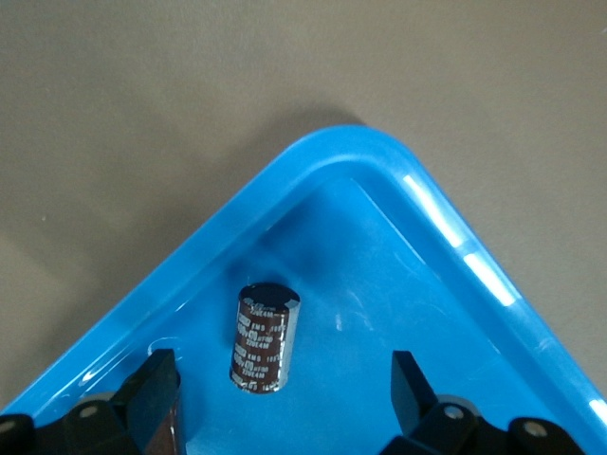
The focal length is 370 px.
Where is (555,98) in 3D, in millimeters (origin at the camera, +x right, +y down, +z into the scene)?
(115, -62, 168)

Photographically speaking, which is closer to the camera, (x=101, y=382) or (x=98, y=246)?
(x=98, y=246)

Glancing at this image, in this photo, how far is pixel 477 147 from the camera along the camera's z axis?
0.174m

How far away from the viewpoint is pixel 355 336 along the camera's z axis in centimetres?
20.1

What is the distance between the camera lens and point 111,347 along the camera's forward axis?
16.5cm

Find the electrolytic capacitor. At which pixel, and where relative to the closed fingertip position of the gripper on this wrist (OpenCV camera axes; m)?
(263,337), offset (-0.009, -0.014, 0.001)

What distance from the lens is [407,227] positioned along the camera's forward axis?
0.575ft

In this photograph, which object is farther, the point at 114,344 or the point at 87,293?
the point at 87,293

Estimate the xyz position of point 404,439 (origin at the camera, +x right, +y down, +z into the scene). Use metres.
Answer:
(0.023, 0.049, 0.086)

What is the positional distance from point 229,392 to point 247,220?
0.116 m

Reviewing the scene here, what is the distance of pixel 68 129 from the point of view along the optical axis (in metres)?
0.167

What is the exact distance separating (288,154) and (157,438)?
156mm

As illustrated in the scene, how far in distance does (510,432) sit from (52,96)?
21.4cm

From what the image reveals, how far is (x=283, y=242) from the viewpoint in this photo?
0.602 feet

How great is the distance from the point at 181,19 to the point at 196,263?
0.104 m

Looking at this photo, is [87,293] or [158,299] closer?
[158,299]

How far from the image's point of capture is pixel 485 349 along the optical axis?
0.673ft

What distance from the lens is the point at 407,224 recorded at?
0.173 metres
